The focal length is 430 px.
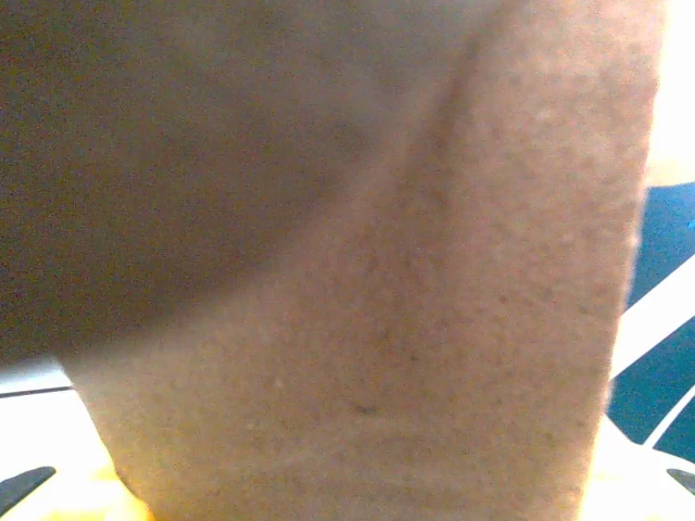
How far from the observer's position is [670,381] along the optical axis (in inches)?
17.68

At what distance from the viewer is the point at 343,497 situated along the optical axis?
0.203ft

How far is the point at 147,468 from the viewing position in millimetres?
68

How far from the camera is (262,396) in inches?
2.37

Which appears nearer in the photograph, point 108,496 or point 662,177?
point 108,496

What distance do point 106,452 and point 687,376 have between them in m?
0.55

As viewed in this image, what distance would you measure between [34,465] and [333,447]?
233 millimetres

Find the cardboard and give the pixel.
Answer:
(434, 326)

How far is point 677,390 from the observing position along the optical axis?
445 mm

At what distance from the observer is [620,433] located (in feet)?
1.54

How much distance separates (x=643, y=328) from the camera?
0.47 meters

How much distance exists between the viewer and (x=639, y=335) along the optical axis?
1.541 feet

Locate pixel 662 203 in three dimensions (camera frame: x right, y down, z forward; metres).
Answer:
(0.350, -0.068, 0.470)

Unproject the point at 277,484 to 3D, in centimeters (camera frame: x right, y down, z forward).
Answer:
(-1.0, 3.2, 6.2)

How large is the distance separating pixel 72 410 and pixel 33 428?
0.02m

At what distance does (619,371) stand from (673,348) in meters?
0.06
